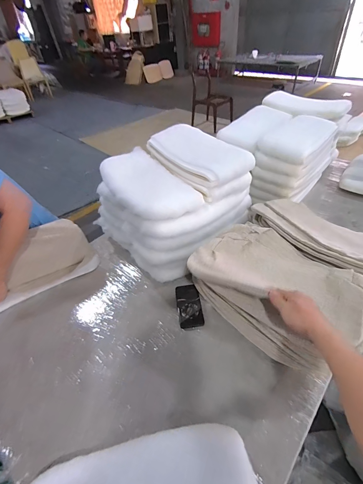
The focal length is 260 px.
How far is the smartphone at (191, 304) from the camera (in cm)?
90.6
